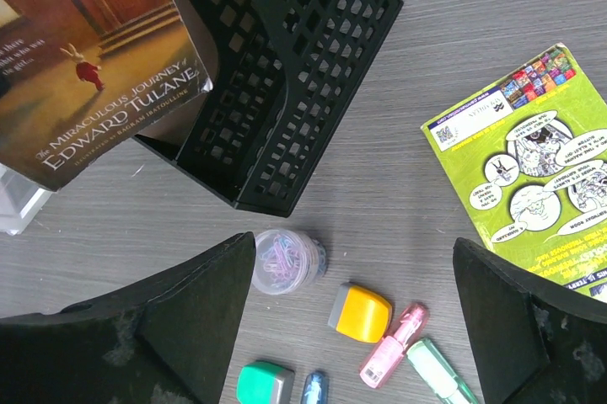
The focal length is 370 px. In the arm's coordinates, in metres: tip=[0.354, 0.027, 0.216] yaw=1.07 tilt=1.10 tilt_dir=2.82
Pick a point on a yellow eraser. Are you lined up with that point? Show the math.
Yellow eraser: at (360, 316)
Spot straight below the gripper: (428, 259)
Offset right in the image ≈ -0.059 m
Offset up in the image ≈ -0.051 m
Image right, in the arm's axes = (cos(yaw), sin(yaw)) = (cos(1.07), sin(1.07)) = (0.480, 0.877)
Image up, in the arm's axes = (-sin(yaw), cos(yaw)) = (-0.877, 0.480)
Move = offset right · image right + offset up · image up = -0.059 · (0.480, 0.877) + (-0.051) · (-0.877, 0.480) = (0.016, -0.076) m
New position = tip + move = (0.354, 0.027) + (0.016, -0.076) = (0.370, -0.049) m
Length of the move = √(0.016² + (-0.076)²) = 0.078 m
Lined up (within 0.02 m)? 0.078 ≥ 0.02, so no
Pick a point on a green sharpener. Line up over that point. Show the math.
Green sharpener: at (265, 380)
Spot straight below the gripper: (428, 259)
Offset right in the image ≈ -0.158 m
Offset up in the image ≈ -0.116 m
Image right, in the arm's axes = (cos(yaw), sin(yaw)) = (cos(1.07), sin(1.07)) = (0.480, 0.877)
Image up, in the arm's axes = (-sin(yaw), cos(yaw)) = (-0.877, 0.480)
Move = offset right · image right + offset up · image up = -0.158 · (0.480, 0.877) + (-0.116) · (-0.877, 0.480) = (0.026, -0.194) m
New position = tip + move = (0.354, 0.027) + (0.026, -0.194) = (0.380, -0.167) m
Length of the move = √(0.026² + (-0.194)²) = 0.196 m
Lined up already (within 0.02 m)? 0.196 ≥ 0.02, so no
